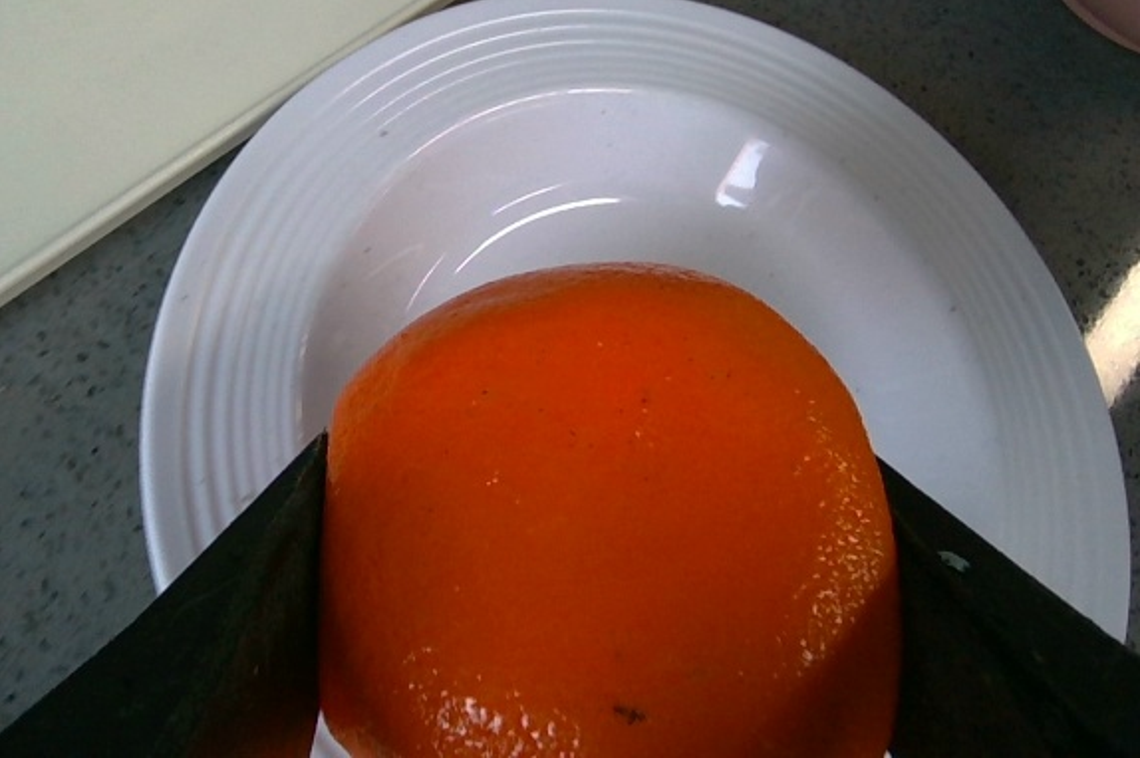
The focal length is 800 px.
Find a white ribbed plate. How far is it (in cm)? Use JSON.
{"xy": [525, 131], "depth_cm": 20.1}
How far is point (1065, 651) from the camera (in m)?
0.065
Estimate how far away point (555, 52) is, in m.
0.202
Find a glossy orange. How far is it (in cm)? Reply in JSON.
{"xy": [608, 530], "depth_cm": 7.6}
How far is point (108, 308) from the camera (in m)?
0.194
